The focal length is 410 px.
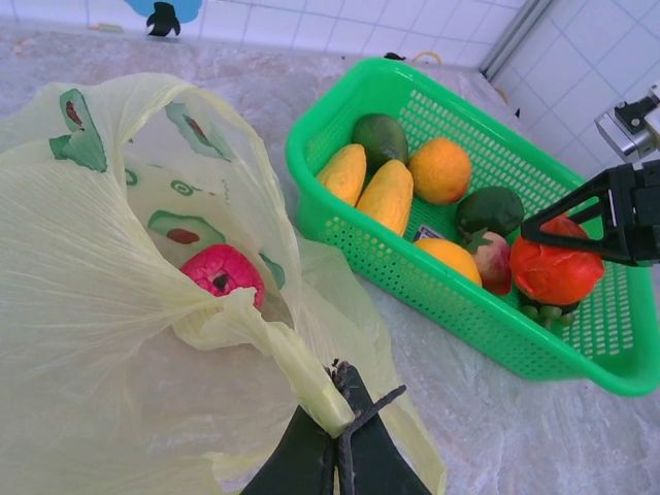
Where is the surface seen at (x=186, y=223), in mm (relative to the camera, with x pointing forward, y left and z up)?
(300, 106, 19)

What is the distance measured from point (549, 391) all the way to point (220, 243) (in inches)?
13.96

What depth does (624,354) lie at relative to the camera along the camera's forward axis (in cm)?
34.9

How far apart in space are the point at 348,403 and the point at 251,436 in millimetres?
230

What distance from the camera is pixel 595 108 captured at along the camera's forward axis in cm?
69.2

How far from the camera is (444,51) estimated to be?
75.3 centimetres

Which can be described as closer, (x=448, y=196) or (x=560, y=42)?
(x=448, y=196)

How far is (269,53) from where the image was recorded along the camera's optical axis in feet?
1.874

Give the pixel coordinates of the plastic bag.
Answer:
(103, 258)

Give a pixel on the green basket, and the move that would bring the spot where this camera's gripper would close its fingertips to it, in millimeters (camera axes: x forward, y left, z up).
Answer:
[413,296], offset (272, -75, -10)

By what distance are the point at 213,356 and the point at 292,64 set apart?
0.424m

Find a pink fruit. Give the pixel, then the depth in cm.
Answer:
(222, 273), 28.2 cm

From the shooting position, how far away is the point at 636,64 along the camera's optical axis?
634 mm

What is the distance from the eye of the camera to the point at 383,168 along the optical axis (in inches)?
16.83

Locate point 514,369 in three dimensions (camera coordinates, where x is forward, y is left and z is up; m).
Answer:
(0.390, -0.180, -0.117)

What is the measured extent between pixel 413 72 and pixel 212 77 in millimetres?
236

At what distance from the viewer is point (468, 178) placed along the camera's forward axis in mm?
458

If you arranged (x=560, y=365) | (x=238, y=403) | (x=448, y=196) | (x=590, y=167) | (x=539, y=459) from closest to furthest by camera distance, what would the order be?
1. (x=238, y=403)
2. (x=560, y=365)
3. (x=539, y=459)
4. (x=448, y=196)
5. (x=590, y=167)

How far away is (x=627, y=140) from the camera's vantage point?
308 millimetres

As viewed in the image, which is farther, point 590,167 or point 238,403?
point 590,167
